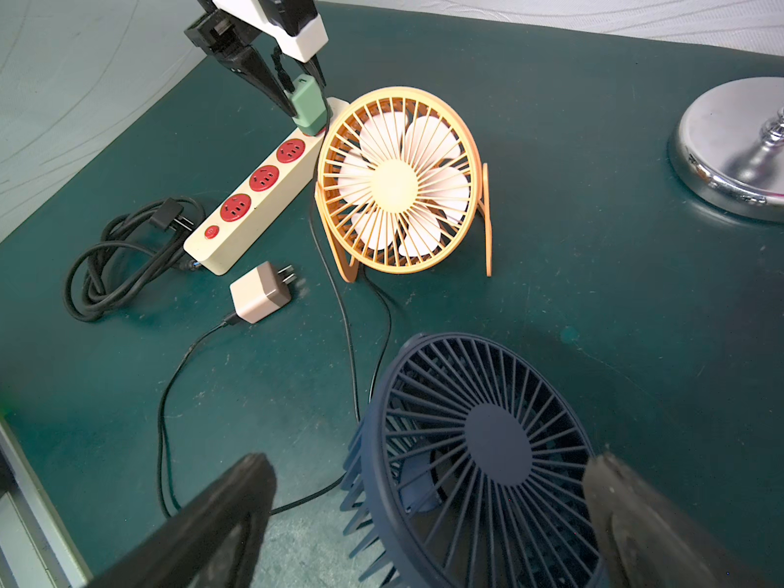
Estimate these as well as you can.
claw alignment to the orange fan @ [395, 183] - Left: 22 millimeters and up: 39 millimeters
the navy fan @ [497, 442] horizontal side vs hand - Right
fingertip plane to the navy fan @ [497, 442] - 53 millimeters
the orange fan @ [395, 183] distance along gripper axis - 214 millimeters
